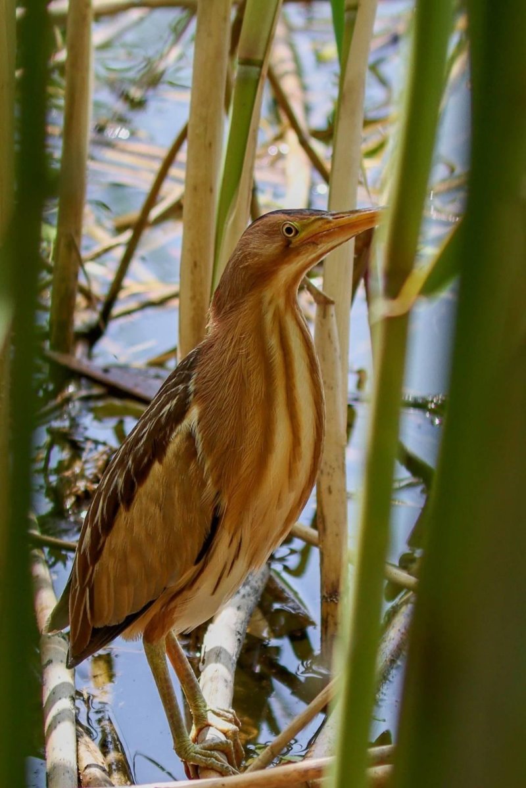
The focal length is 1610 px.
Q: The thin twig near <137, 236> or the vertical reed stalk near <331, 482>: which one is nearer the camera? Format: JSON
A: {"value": "vertical reed stalk"}
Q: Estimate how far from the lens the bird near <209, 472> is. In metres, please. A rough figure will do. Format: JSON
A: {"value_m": 0.68}
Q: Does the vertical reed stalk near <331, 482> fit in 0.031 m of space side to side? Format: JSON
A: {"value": true}
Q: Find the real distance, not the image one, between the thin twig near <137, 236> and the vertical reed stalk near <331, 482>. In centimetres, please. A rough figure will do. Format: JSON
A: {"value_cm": 32}
